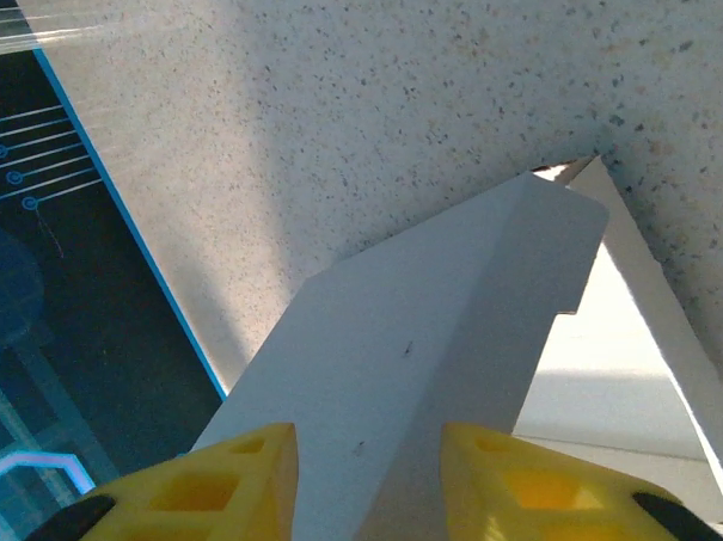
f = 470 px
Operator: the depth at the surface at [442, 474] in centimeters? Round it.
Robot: roughly 9 cm
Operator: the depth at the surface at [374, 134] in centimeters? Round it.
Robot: roughly 25 cm
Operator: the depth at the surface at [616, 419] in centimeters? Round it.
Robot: roughly 22 cm
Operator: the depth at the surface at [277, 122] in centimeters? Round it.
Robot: roughly 30 cm
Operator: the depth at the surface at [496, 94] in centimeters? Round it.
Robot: roughly 19 cm
